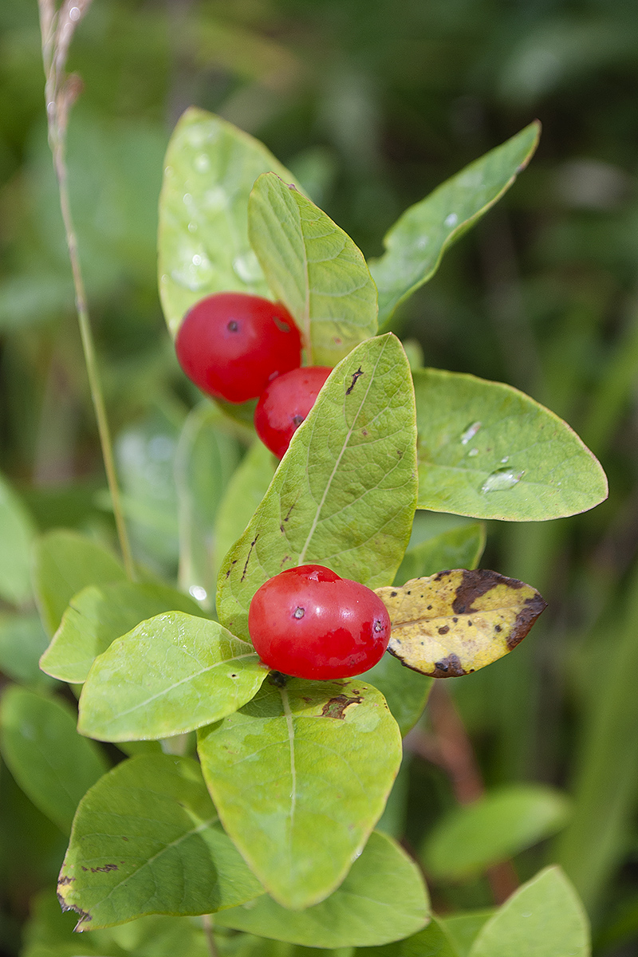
The breadth of the yellow leaf with brown spot at pixel (458, 620) is about 0.3 inches.
In this image, the depth of the yellow leaf with brown spot at pixel (458, 620) is roughly 3.1 inches.
From the viewpoint of this photo, the glossy red berry at pixel (317, 624) is 2.8 inches away.
